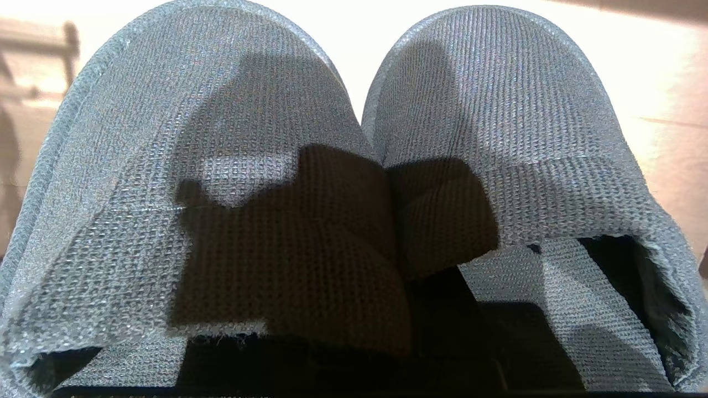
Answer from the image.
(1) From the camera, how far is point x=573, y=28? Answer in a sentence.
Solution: Point x=573, y=28 sits 431 mm from the camera.
